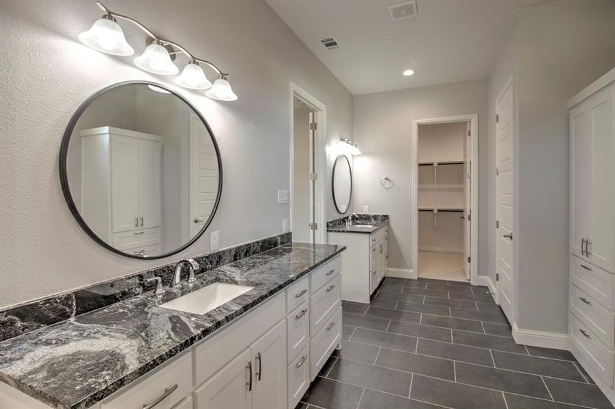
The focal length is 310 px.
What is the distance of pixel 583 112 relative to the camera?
2262 millimetres

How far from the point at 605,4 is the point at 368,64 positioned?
83.1 inches

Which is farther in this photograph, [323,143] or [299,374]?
[323,143]

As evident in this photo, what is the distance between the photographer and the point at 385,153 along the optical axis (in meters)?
4.88

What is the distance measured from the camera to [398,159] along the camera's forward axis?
4.79 meters

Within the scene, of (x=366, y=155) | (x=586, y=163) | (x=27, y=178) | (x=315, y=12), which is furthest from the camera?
(x=366, y=155)

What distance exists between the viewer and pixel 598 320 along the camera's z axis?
206 cm

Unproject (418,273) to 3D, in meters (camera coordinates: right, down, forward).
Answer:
(1.79, 1.12, 4.99)

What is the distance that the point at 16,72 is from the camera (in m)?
1.06

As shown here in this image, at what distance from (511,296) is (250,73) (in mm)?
3035

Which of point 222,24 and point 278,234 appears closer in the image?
point 222,24

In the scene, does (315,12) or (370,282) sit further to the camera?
(370,282)

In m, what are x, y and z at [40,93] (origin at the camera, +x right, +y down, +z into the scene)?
(-0.97, -0.40, 1.13)

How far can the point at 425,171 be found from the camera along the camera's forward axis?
6.85 m

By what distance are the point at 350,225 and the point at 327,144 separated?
4.18 feet

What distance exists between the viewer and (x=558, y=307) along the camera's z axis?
8.47ft

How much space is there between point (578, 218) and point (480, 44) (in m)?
2.09

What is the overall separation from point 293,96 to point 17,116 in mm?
2352

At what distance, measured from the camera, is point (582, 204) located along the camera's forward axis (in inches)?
89.8

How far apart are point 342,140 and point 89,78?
3.30m

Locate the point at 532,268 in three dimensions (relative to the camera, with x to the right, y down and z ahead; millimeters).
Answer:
(1920, 551, 2646)

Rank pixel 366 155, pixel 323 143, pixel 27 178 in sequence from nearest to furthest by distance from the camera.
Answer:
pixel 27 178 → pixel 323 143 → pixel 366 155

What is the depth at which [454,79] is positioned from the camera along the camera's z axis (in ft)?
14.3
